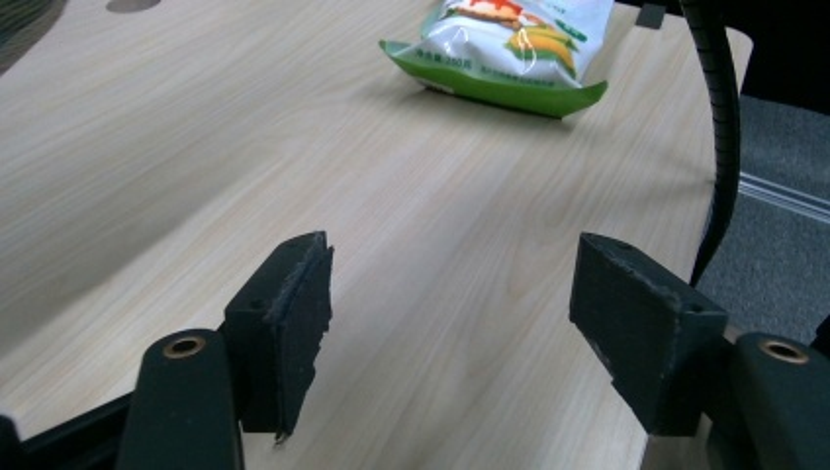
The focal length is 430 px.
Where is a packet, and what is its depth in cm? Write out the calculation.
Pixel: (502, 53)
Opposite edges: (392, 58), (590, 58)
Size in the image = 590 - 392 = 198 px
Actual size: about 12.8 cm
Depth = focal length * actual size / size in the image = 430 * 12.8 / 198 = 27.8 cm
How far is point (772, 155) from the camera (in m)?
1.175
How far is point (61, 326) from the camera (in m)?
0.190
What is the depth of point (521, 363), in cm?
17.8
